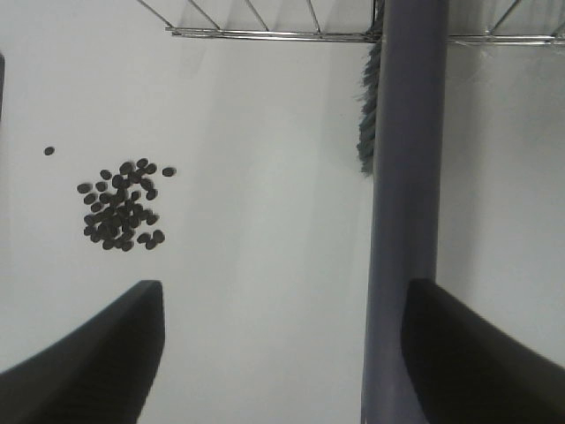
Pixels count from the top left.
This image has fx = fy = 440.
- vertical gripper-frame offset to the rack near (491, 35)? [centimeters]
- 6.6 centimeters up.
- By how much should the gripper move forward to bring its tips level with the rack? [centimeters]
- 20.8 centimeters.
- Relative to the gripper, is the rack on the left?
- No.
